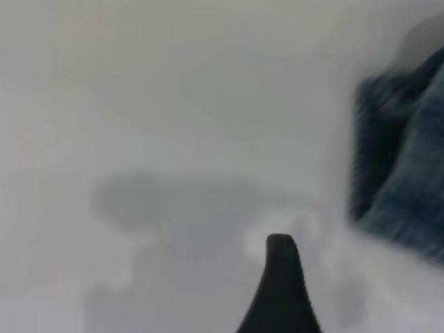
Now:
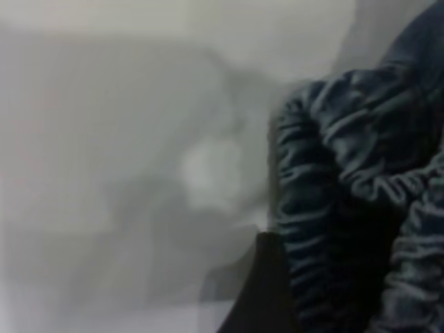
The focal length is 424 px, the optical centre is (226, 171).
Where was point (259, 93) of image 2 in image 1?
[350, 83]
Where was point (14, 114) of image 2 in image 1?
[249, 85]
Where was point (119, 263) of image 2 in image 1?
[282, 149]
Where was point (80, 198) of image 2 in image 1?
[269, 119]
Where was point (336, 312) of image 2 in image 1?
[382, 175]
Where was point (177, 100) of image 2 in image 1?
[311, 84]
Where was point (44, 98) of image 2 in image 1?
[260, 80]
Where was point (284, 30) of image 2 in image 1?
[364, 56]
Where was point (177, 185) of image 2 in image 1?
[309, 120]
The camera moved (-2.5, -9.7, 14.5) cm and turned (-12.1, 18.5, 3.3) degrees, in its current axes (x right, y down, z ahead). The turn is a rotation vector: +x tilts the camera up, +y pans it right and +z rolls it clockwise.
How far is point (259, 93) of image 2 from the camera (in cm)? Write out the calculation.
Same point in image 1: (350, 83)
Lens distortion: small
With the camera's turn undone = (350, 83) rotated by (12.1, -18.5, -3.3) degrees = (205, -15)
Parallax in y = -15 - 93 = -108 px
Pixels from centre = -15 - 171 = -186 px
Depth = (focal length · move down - pixels from centre · move ahead) / parallax = (424 · (-9.7) - (-186) · 14.5) / (-108) = (-4112.8 - (-2697)) / (-108) = -1415.8 / (-108) = 13.1 cm
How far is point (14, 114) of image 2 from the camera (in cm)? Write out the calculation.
Same point in image 1: (249, 85)
Lens distortion: small
With the camera's turn undone = (249, 85) rotated by (12.1, -18.5, -3.3) degrees = (97, -17)
Parallax in y = -17 - 114 = -131 px
Pixels from centre = -17 - 171 = -188 px
Depth = (focal length · move down - pixels from centre · move ahead) / parallax = (424 · (-9.7) - (-188) · 14.5) / (-131) = (-4112.8 - (-2726)) / (-131) = -1386.8 / (-131) = 10.6 cm
